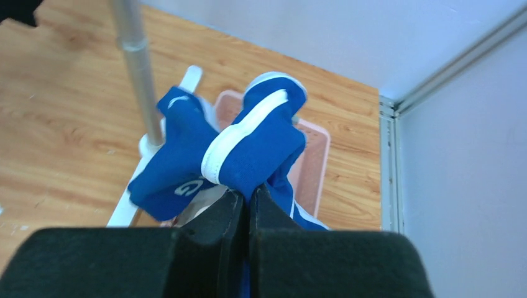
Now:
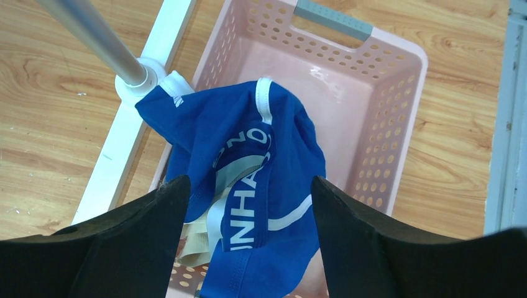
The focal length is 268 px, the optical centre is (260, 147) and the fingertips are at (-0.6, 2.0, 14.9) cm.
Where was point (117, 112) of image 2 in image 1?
[137, 165]
